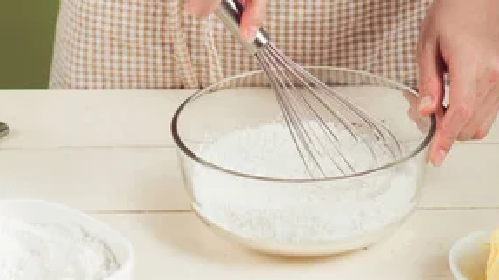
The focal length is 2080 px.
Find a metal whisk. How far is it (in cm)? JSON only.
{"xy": [313, 108], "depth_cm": 160.8}
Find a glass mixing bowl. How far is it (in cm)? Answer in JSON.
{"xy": [263, 166], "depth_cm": 151.9}
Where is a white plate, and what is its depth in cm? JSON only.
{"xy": [477, 270], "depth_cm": 143.6}
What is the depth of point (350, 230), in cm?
144.5
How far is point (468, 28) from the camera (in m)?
1.61
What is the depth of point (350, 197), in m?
1.44
